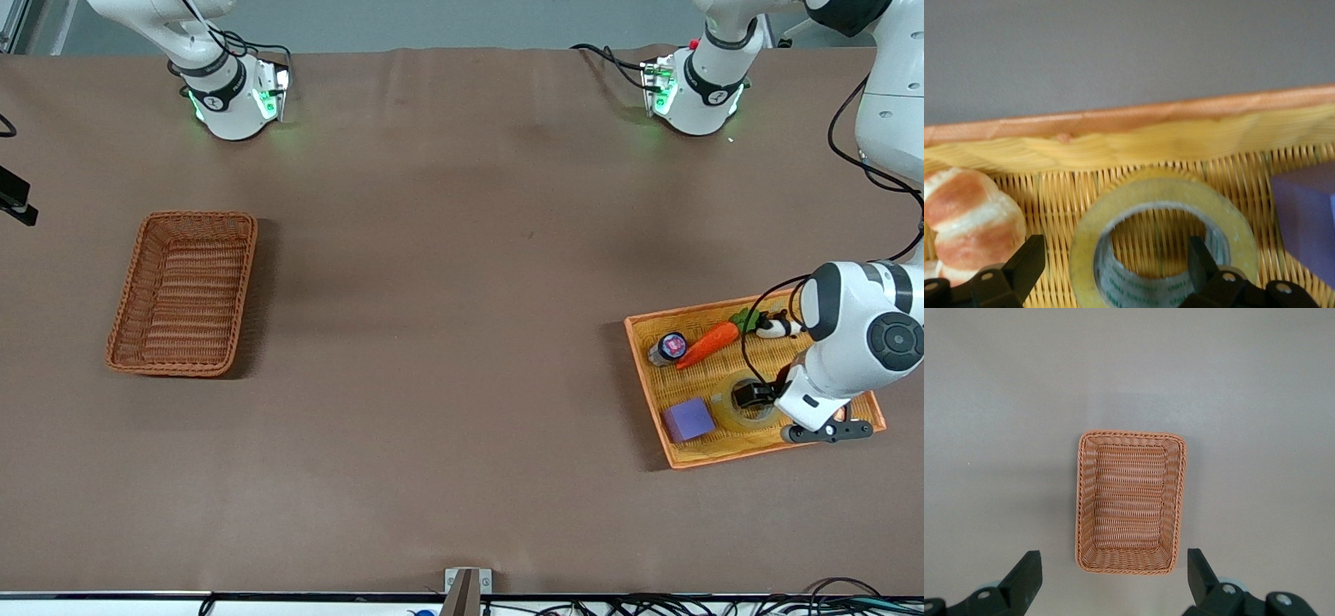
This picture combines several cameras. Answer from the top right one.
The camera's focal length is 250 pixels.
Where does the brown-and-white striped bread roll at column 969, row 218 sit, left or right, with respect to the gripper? Left
